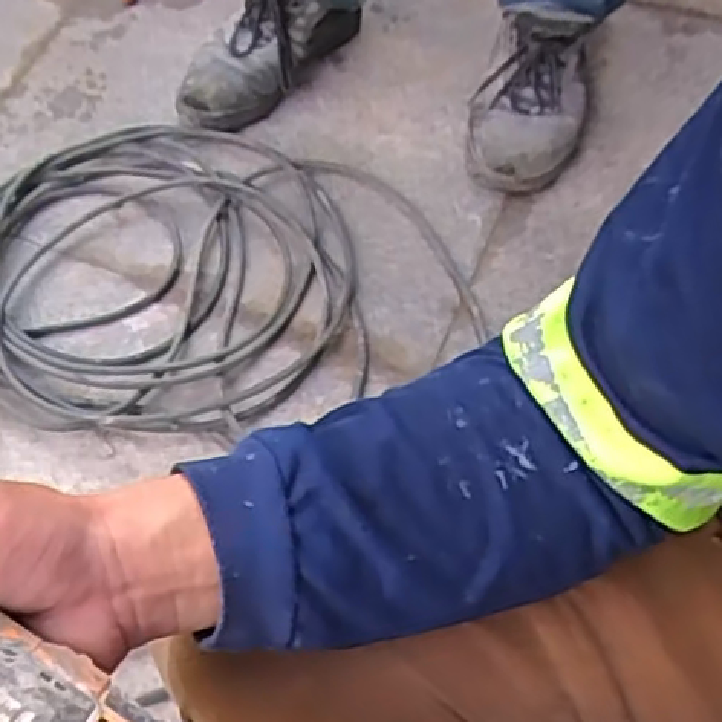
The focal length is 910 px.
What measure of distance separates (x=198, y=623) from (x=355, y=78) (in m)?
0.877

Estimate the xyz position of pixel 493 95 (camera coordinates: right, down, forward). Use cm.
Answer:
(12.6, -26.5, 100.1)

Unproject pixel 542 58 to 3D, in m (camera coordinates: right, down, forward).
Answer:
(0.172, -0.297, 0.995)

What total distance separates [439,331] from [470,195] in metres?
0.170

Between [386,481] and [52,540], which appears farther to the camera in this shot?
[386,481]

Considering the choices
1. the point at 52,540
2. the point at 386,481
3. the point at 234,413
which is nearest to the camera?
the point at 52,540

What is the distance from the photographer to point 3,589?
0.270m

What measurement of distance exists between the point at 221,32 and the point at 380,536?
2.783 ft

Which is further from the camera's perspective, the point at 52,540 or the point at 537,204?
the point at 537,204

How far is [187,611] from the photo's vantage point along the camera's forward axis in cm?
31.4

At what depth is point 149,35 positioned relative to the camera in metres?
1.114

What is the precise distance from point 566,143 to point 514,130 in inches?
2.13

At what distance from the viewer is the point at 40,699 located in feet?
0.817

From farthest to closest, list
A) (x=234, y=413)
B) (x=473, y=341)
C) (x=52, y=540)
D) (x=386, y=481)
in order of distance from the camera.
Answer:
(x=473, y=341) > (x=234, y=413) > (x=386, y=481) > (x=52, y=540)

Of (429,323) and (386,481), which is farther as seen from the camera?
(429,323)

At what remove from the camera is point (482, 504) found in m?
0.348

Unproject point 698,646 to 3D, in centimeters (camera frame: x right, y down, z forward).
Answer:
(14.0, 12.3, 40.4)

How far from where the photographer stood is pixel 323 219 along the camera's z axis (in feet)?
3.204

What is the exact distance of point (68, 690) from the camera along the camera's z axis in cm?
26.0

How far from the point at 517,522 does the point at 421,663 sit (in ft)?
0.231

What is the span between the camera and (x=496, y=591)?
0.357 m

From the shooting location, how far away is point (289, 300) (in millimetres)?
916

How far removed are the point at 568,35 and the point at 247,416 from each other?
48.7cm
